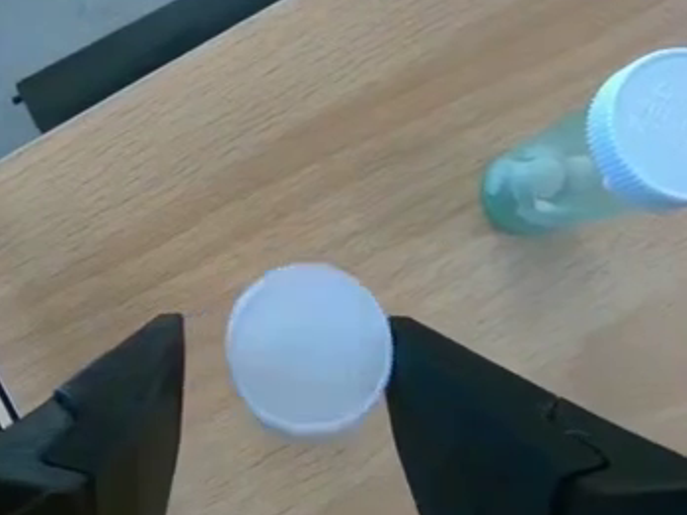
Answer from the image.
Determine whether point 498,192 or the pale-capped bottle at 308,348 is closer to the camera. The pale-capped bottle at 308,348, it seems.
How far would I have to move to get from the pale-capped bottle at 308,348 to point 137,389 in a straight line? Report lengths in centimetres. approx 3.3 centimetres
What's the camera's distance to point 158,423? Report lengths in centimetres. 7.9 centimetres.
